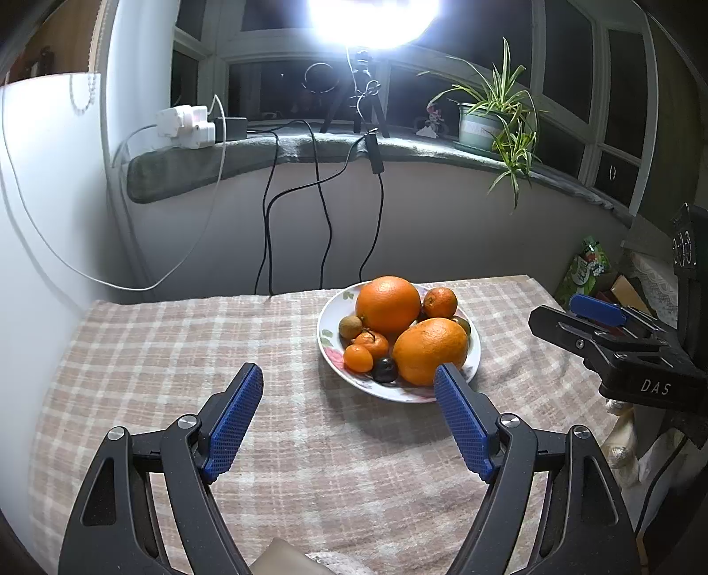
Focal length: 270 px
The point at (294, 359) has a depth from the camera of 0.285 metres.
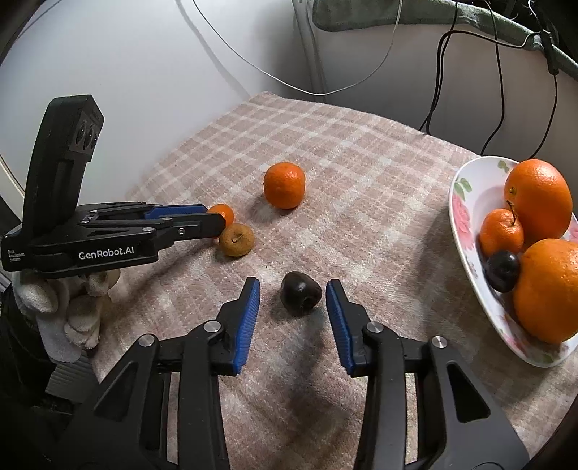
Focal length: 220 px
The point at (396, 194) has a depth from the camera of 0.172 metres.
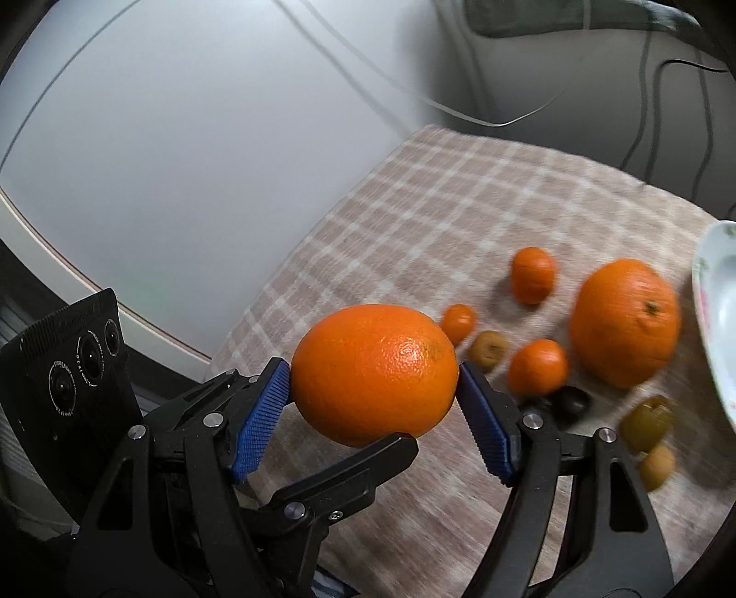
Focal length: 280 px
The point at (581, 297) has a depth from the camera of 0.128 metres.
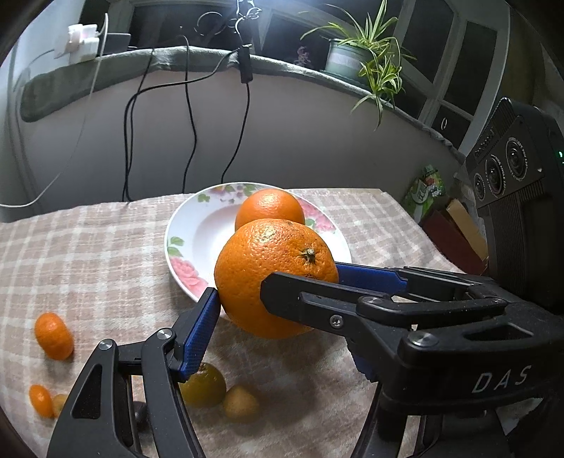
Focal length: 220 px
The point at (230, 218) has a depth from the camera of 0.236 metres.
